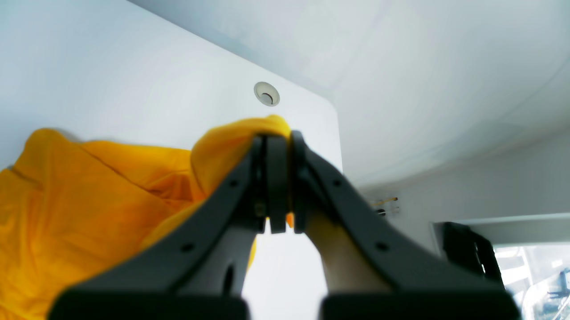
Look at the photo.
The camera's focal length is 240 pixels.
Which is farther away in this picture, the spot at pixel 409,170 or the spot at pixel 5,134? Use a full sentence. Looking at the spot at pixel 409,170 and the spot at pixel 5,134, the one further back is the spot at pixel 409,170.
Depth reading at the spot at pixel 565,139? (in inches) Use a full sentence. Relative to the camera, the spot at pixel 565,139 sits at a depth of 35.7 inches.
Could you estimate how far the spot at pixel 392,173 is from the camera? (in inches) Use a full sentence. Along the camera's viewing axis, the spot at pixel 392,173 is 50.7 inches out.
How far does the spot at pixel 552,261 lie from the point of view of this shot? (in inches) Use a full sentence. The estimated depth of the spot at pixel 552,261 from the camera is 54.9 inches.
